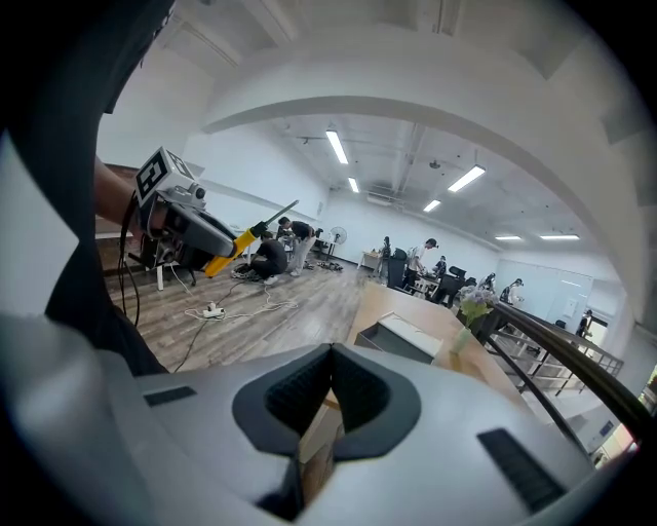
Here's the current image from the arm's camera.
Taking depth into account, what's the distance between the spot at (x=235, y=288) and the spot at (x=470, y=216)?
739 cm

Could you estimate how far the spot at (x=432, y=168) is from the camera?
325 cm

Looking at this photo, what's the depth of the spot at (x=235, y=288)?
207 cm

